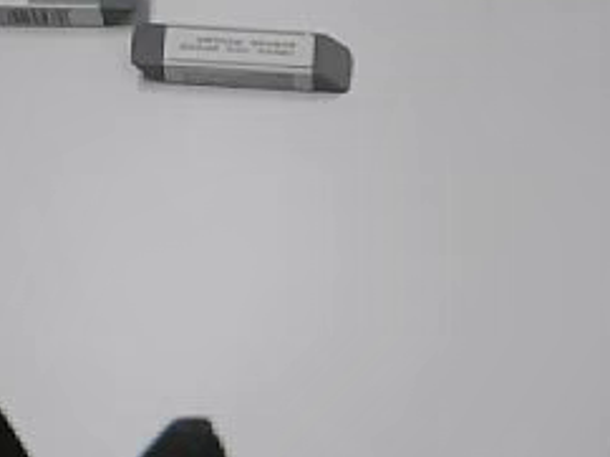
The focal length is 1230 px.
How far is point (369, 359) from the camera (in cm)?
33.8
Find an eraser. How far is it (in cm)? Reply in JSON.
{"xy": [233, 56], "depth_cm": 36.5}
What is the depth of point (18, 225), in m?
0.35
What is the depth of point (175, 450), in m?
0.11
